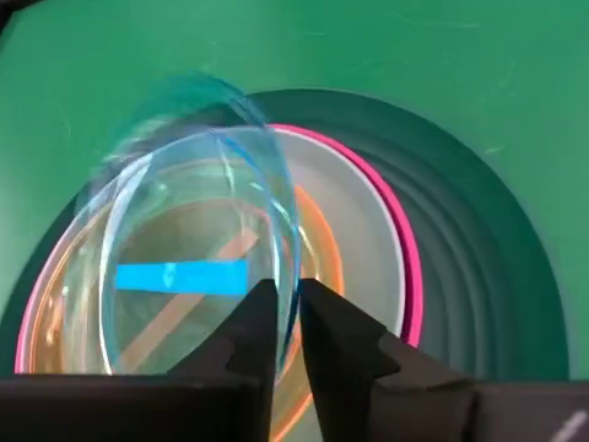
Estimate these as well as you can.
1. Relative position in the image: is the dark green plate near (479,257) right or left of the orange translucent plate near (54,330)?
right
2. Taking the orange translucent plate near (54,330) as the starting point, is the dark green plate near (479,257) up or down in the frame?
up
